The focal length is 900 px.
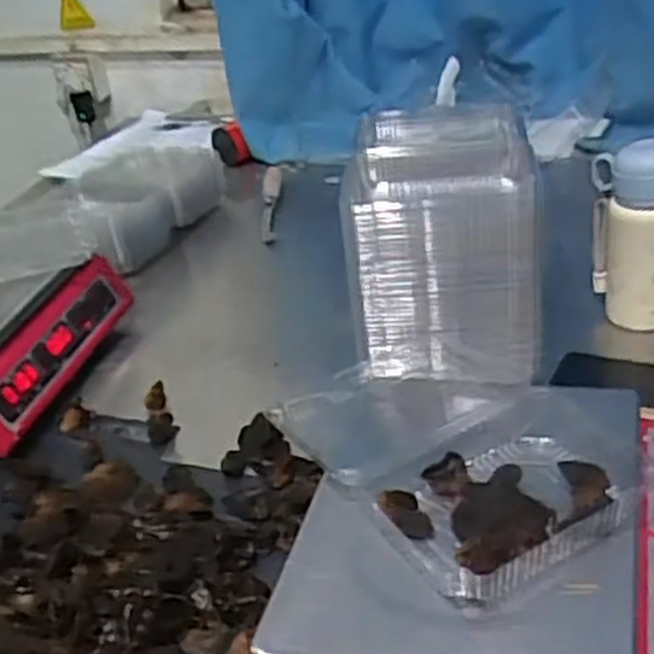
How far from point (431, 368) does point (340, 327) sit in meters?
0.293

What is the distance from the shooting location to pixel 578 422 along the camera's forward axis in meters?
0.633

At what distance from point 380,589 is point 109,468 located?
38.1cm

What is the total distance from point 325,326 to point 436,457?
0.425 m

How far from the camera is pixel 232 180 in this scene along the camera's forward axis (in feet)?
4.965

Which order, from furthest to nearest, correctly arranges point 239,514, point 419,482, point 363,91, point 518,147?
point 363,91 > point 518,147 > point 239,514 > point 419,482

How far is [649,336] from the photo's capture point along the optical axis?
36.66 inches

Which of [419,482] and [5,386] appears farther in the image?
[5,386]

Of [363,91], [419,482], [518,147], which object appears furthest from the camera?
[363,91]

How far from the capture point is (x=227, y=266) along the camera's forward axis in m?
1.220

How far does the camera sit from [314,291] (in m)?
1.109

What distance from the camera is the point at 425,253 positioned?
0.787 meters

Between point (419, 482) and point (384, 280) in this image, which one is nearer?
point (419, 482)

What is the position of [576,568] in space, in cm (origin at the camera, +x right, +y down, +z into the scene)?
(15.4, 15.0, 53.6)

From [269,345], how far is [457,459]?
43.4cm

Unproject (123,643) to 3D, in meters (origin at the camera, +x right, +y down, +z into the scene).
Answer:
(-0.132, 0.207, 0.574)

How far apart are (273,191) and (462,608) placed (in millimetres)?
943

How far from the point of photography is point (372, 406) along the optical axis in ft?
2.333

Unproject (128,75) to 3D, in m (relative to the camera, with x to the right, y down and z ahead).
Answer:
(-0.394, -0.497, 1.870)

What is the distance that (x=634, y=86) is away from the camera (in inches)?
53.54

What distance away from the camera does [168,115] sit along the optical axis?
183.5 centimetres

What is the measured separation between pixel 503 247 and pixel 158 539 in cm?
38.5
